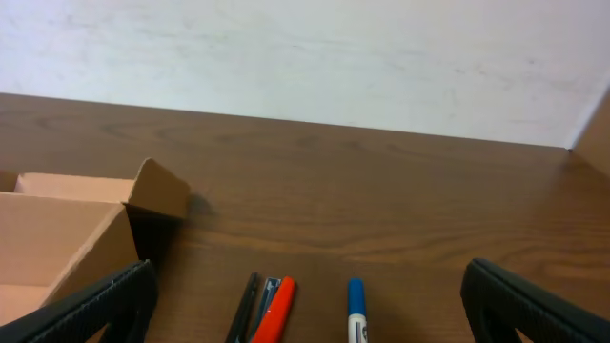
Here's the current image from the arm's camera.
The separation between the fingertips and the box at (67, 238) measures 0.228 m.
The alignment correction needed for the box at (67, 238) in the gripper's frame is 0.180 m left and 0.074 m down.
